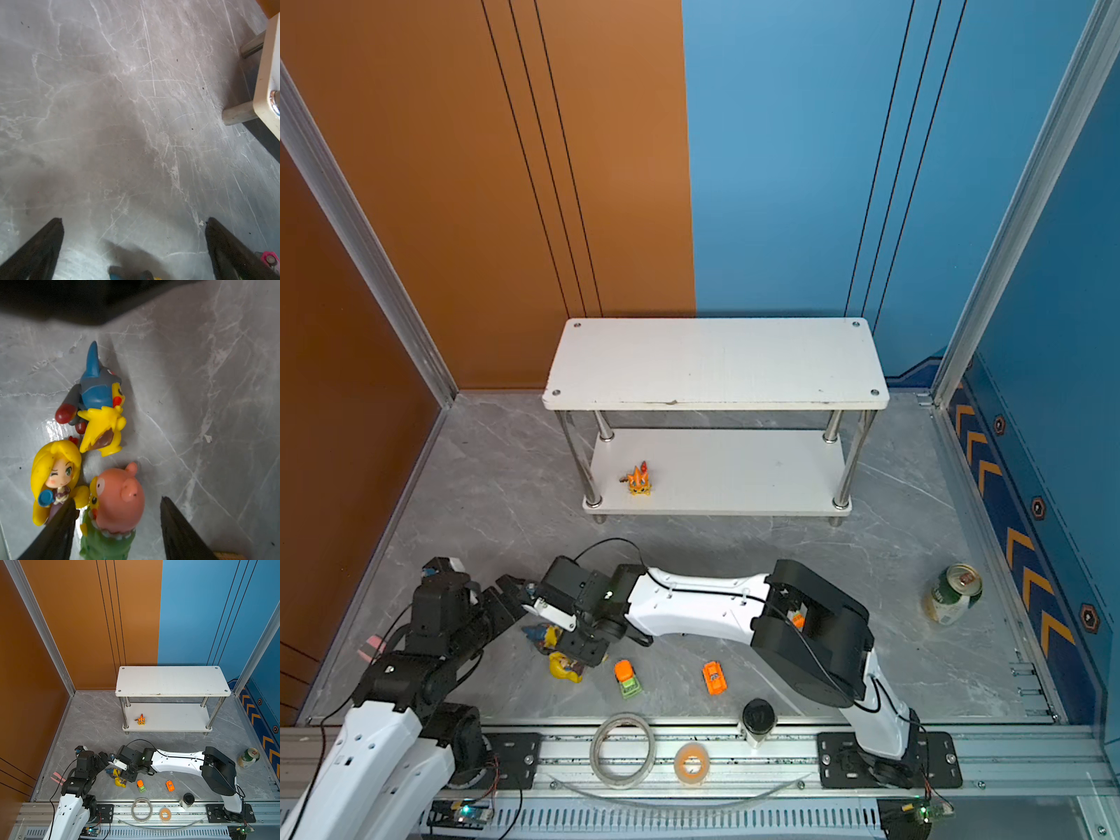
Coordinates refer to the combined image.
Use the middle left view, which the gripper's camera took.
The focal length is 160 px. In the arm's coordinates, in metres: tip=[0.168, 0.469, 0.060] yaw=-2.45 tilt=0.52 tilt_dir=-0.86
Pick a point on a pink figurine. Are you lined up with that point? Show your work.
Pink figurine: pixel (117, 490)
Where the gripper would land: (115, 501)
Gap right in the picture ≈ 0.002 m
Gap up in the picture ≈ 0.005 m
Picture right, in the arm's axes = (cos(yaw), sin(yaw)) = (cos(-2.45), sin(-2.45)) = (-0.770, -0.638)
Picture up, in the arm's axes = (-sin(yaw), cos(yaw)) = (0.638, -0.770)
Move = gap right · picture right + gap up · picture up = 0.002 · (-0.770, -0.638) + 0.005 · (0.638, -0.770) = (0.002, -0.005) m
New position = tip + move = (0.168, 0.469) + (0.002, -0.005) = (0.170, 0.464) m
Length of the move = √(0.002² + (-0.005)²) = 0.005 m
Lined up (within 0.02 m)? 0.005 < 0.02, so yes
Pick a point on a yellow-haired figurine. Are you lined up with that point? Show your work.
Yellow-haired figurine: pixel (54, 474)
Where the gripper would land: (115, 501)
Gap right in the picture ≈ -0.042 m
Gap up in the picture ≈ 0.013 m
Picture right, in the arm's axes = (cos(yaw), sin(yaw)) = (cos(-2.45), sin(-2.45)) = (-0.770, -0.638)
Picture up, in the arm's axes = (-sin(yaw), cos(yaw)) = (0.638, -0.770)
Move = gap right · picture right + gap up · picture up = -0.042 · (-0.770, -0.638) + 0.013 · (0.638, -0.770) = (0.041, 0.017) m
New position = tip + move = (0.168, 0.469) + (0.041, 0.017) = (0.209, 0.486) m
Length of the move = √(0.041² + 0.017²) = 0.044 m
Lined up (within 0.02 m)? 0.044 ≥ 0.02, so no
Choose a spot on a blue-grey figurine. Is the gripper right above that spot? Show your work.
Blue-grey figurine: pixel (98, 389)
Where the gripper would land: (115, 501)
Gap right in the picture ≈ -0.011 m
Gap up in the picture ≈ 0.067 m
Picture right, in the arm's axes = (cos(yaw), sin(yaw)) = (cos(-2.45), sin(-2.45)) = (-0.770, -0.638)
Picture up, in the arm's axes = (-sin(yaw), cos(yaw)) = (0.638, -0.770)
Move = gap right · picture right + gap up · picture up = -0.011 · (-0.770, -0.638) + 0.067 · (0.638, -0.770) = (0.051, -0.045) m
New position = tip + move = (0.168, 0.469) + (0.051, -0.045) = (0.219, 0.424) m
Length of the move = √(0.051² + (-0.045)²) = 0.068 m
Lined up (within 0.02 m)? 0.068 ≥ 0.02, so no
